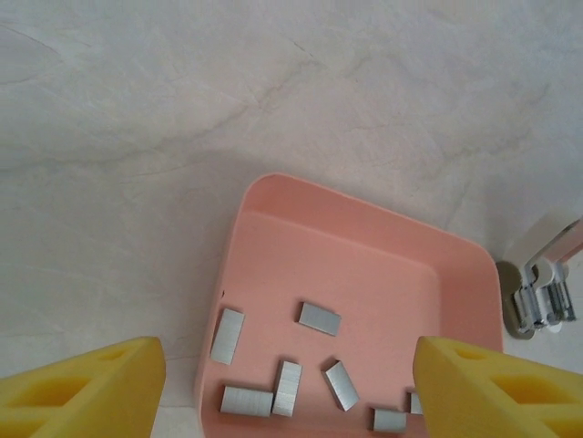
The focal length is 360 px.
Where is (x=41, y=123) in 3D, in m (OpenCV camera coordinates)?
(-0.126, -0.049, 0.182)

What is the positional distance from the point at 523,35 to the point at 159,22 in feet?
1.443

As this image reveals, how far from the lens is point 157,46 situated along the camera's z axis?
0.221m

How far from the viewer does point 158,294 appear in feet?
0.606

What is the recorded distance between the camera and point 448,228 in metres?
0.290

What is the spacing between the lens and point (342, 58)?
0.289m

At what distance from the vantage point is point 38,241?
168 mm

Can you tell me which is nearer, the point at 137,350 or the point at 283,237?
the point at 137,350

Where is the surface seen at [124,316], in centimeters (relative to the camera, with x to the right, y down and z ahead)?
(-8.0, 4.7, 17.5)

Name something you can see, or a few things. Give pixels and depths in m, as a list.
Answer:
- salmon-pink rectangular plastic tray (364, 274): 0.240 m
- pale marbled bench (182, 109): 0.217 m
- small grey metal staple strips (320, 318): 0.212 m

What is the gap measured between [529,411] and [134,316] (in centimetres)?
16.7

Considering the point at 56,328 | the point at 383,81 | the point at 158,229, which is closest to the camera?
the point at 56,328

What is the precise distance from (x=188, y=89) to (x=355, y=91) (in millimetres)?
134

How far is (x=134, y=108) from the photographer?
20.5 centimetres

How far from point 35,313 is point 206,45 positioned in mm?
186

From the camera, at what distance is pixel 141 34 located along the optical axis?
218 millimetres

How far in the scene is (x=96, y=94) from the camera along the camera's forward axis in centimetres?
19.7

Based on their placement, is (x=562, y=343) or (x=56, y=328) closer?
(x=56, y=328)
